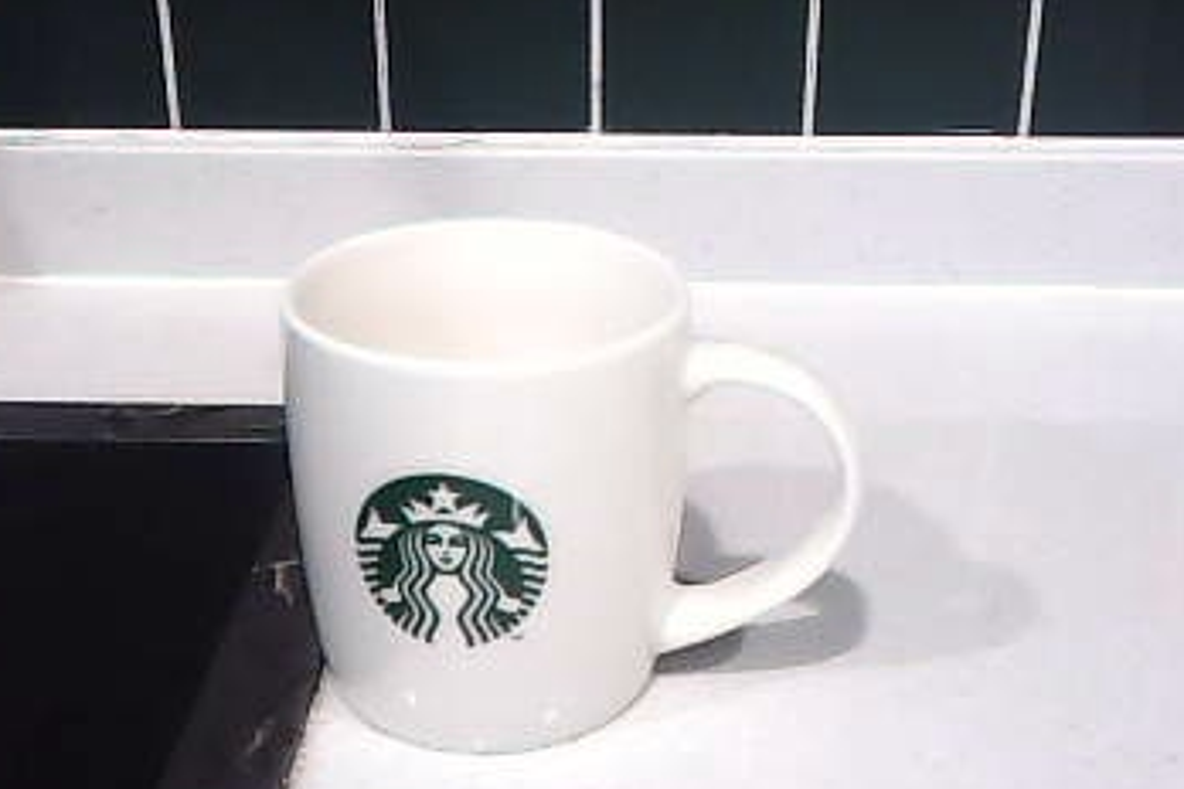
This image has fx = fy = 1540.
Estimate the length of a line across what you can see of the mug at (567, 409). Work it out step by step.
Actual size ≈ 10.8 cm
Opposite edges: (542, 223), (609, 722)
Apparent size = √((609 - 542)² + (722 - 223)²) = 503 px
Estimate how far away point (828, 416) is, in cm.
32.7
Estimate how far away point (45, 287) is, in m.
0.57
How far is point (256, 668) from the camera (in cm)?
34.4
